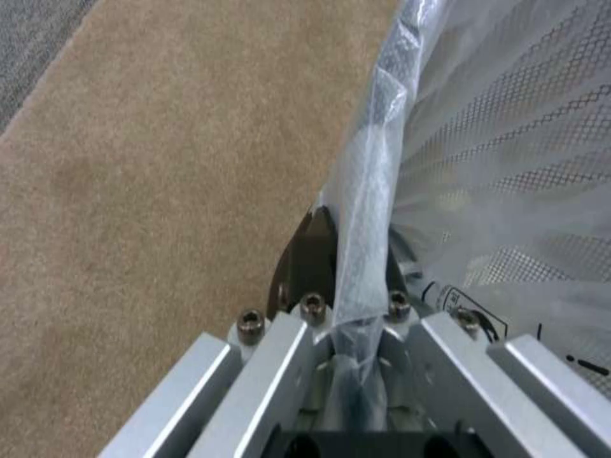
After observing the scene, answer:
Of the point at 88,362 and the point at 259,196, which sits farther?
the point at 259,196

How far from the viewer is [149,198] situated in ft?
1.253

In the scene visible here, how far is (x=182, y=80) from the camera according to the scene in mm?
442

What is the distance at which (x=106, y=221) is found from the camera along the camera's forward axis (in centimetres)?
36.1

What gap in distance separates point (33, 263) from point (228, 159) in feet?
0.768

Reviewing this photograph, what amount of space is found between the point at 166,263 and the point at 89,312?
0.086m

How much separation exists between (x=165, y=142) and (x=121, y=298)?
0.523ft

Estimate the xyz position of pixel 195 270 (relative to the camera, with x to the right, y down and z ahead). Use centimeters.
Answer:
(-13.2, 3.4, 37.1)

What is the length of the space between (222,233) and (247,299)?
71 millimetres

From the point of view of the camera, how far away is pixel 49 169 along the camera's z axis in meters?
0.363

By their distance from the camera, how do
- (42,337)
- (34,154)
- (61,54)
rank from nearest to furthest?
(42,337), (34,154), (61,54)

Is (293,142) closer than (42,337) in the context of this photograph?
No

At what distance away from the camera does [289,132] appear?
46.0 centimetres

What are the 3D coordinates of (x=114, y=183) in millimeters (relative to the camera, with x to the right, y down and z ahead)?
(-234, -45, 376)

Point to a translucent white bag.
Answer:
(496,159)

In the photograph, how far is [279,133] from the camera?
45.6 cm

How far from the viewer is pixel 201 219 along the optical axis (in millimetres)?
390

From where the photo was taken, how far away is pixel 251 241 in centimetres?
39.8
